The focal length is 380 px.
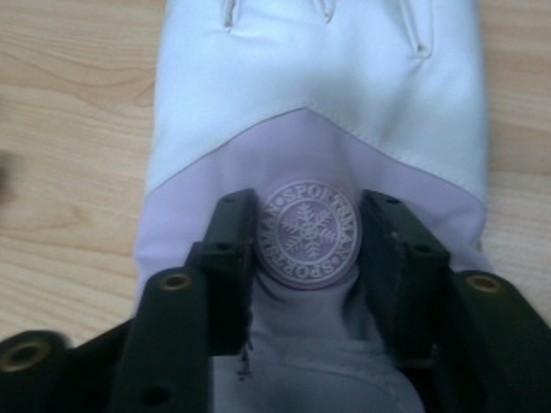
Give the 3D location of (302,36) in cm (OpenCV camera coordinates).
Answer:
(0.7, -4.5, 9.9)

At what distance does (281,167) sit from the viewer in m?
0.093

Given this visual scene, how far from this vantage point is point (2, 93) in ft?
0.571

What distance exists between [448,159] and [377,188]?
19 mm

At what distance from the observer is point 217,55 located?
0.101 meters

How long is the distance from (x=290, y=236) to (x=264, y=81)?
0.040 m

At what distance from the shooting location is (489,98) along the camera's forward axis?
135 millimetres

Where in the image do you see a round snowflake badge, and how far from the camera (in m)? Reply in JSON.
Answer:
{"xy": [307, 231], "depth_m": 0.091}

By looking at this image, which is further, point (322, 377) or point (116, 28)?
point (116, 28)

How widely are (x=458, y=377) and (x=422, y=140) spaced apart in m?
0.057

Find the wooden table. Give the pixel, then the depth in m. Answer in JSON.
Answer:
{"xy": [35, 69], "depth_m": 0.177}

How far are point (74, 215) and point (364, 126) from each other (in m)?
0.113

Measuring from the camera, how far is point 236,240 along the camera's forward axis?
73mm

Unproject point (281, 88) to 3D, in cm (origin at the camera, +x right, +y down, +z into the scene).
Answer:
(0.2, -3.0, 9.5)

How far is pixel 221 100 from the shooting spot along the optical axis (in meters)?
0.097

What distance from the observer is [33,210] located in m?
0.146

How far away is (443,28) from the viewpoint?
3.97 inches

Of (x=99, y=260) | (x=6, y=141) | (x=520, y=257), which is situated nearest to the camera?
(x=520, y=257)

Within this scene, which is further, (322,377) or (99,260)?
(99,260)
